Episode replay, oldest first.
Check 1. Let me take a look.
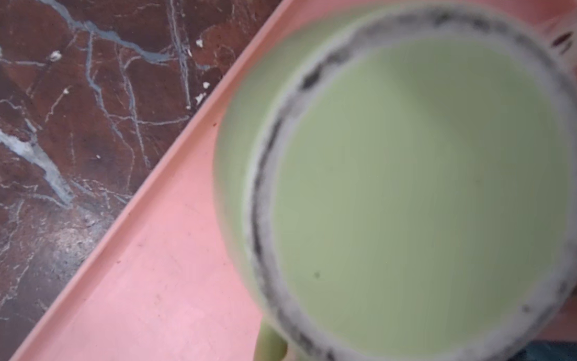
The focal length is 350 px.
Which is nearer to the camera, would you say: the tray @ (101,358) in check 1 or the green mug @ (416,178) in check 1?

the green mug

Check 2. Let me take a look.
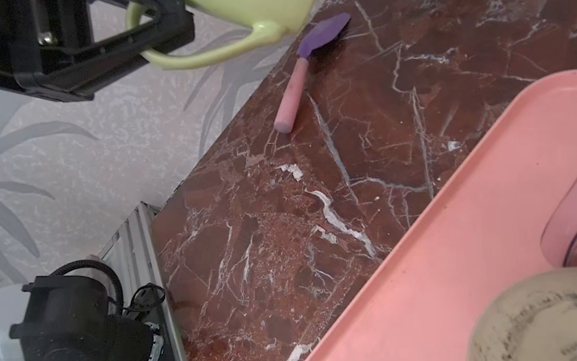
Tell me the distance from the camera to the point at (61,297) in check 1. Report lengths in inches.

about 5.9 in

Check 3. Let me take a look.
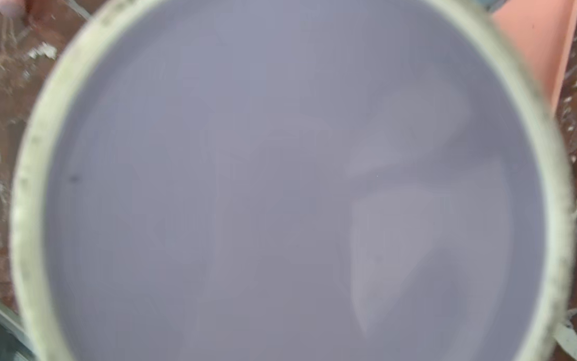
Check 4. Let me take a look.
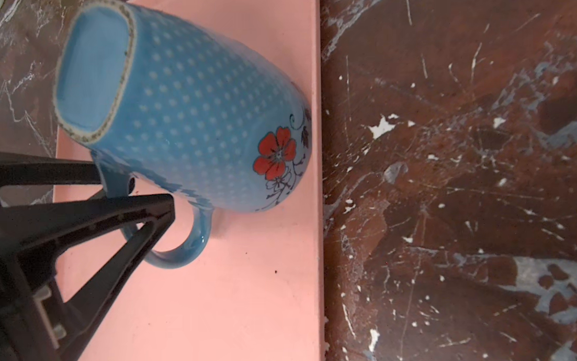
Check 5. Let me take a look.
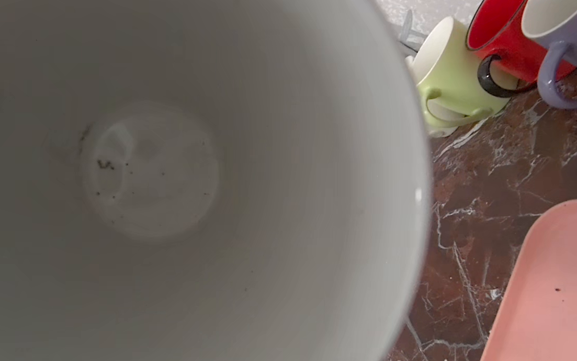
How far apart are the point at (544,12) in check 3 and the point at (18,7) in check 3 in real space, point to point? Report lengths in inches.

about 19.3 in

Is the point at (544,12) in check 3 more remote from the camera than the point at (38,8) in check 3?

no

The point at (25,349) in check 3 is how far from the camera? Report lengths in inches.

about 12.0 in

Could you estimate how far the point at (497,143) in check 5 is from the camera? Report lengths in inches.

about 16.2 in

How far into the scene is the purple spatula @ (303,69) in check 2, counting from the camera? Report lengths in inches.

about 19.8 in

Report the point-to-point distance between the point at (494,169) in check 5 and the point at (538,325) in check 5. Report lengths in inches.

about 7.1 in

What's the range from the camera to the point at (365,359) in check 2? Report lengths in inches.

about 10.5 in

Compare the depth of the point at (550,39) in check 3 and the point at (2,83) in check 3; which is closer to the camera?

the point at (550,39) in check 3

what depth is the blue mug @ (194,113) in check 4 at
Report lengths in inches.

about 5.6 in

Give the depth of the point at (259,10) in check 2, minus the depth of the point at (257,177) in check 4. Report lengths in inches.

1.2 in

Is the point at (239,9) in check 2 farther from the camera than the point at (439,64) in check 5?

no

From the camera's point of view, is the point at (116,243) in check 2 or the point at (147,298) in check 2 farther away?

the point at (116,243) in check 2

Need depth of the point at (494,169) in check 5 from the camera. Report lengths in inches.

about 15.6 in

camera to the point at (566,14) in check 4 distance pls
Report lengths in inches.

about 6.0 in

